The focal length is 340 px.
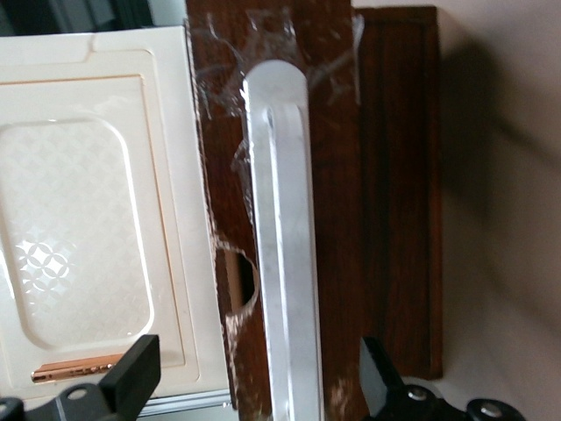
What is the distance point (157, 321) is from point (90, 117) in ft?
0.63

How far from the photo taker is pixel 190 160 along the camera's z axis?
298 mm

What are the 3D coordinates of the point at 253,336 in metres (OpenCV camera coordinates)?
(-0.017, 0.071, 0.201)

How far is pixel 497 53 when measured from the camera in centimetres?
22.5

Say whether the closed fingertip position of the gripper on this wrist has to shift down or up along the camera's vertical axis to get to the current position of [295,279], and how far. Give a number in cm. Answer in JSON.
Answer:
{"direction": "up", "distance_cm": 2.4}

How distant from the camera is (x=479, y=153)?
255mm

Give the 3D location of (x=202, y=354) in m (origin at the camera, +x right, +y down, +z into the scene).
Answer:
(-0.078, 0.135, 0.330)

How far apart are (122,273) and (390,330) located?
26.0 cm

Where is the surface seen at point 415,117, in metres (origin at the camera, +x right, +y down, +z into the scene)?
(0.118, -0.088, 0.302)

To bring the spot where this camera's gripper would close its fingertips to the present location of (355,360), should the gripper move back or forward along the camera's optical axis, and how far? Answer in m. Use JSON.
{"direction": "forward", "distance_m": 0.032}

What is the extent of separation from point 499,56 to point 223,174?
0.20 meters

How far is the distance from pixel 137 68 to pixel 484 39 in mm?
268

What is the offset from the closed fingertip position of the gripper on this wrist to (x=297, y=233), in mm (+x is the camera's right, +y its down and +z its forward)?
(18, -44, -15)

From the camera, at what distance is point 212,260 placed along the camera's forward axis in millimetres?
309

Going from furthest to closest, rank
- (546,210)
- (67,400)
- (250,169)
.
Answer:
1. (546,210)
2. (250,169)
3. (67,400)

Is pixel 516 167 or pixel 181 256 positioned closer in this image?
pixel 516 167

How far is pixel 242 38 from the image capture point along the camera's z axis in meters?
0.15

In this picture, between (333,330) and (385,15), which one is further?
(385,15)

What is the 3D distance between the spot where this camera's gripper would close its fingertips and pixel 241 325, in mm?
41

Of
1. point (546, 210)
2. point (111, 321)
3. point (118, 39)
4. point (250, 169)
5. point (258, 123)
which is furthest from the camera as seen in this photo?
point (111, 321)

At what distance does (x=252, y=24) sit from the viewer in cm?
15.3

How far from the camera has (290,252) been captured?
15.0 centimetres

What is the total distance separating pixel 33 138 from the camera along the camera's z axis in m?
0.29

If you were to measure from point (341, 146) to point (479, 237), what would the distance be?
0.551 ft

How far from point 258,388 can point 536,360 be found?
18.2cm

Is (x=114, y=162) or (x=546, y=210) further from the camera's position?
(x=114, y=162)

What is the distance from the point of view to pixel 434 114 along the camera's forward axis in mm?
303
